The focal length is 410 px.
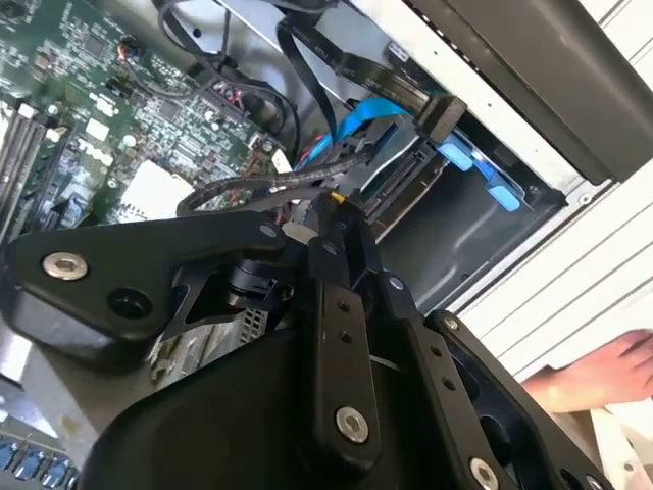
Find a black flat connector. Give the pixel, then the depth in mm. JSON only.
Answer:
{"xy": [439, 111], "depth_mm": 120}

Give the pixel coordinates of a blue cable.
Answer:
(352,123)

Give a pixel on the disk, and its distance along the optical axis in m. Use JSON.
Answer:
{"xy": [403, 177], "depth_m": 0.183}

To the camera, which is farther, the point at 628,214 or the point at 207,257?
the point at 628,214

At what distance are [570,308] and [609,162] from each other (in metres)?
0.31

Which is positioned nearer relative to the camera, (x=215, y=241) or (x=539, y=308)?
(x=215, y=241)

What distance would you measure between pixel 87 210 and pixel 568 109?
0.34 m

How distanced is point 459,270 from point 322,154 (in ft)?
0.33

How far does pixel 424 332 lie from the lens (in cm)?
10.0

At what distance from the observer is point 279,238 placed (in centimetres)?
11.2

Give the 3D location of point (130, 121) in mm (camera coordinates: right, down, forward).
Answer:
(-143, -89, 295)

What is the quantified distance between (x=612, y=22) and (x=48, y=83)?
15.63 inches

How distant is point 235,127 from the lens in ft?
0.98

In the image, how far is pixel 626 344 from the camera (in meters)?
0.57

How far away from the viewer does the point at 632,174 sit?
0.16 metres

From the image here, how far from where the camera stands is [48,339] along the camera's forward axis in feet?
0.21

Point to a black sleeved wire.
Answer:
(256, 186)

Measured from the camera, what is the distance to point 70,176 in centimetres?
31.6

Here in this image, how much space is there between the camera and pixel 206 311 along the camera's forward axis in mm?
102

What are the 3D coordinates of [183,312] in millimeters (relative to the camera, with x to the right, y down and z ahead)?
(-33, 16, 94)

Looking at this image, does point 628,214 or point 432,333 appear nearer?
point 432,333
